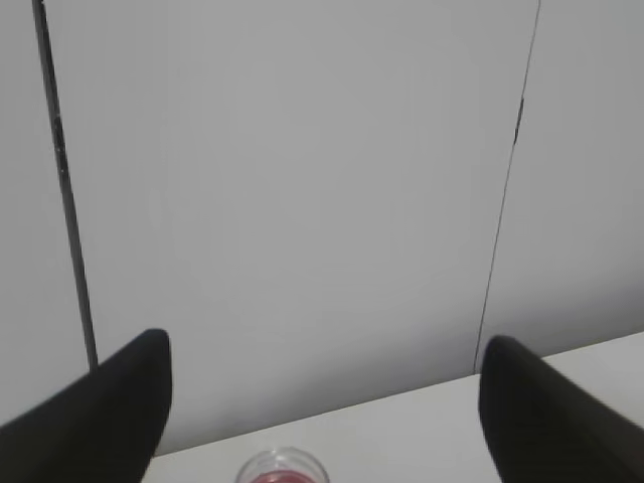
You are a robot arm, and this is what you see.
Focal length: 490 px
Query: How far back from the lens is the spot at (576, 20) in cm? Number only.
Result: 43.1
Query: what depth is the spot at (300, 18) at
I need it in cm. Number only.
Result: 33.6
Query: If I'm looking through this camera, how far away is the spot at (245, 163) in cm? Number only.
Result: 36.2
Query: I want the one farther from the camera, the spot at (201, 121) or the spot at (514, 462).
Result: spot at (201, 121)
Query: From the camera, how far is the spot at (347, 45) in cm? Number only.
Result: 35.8
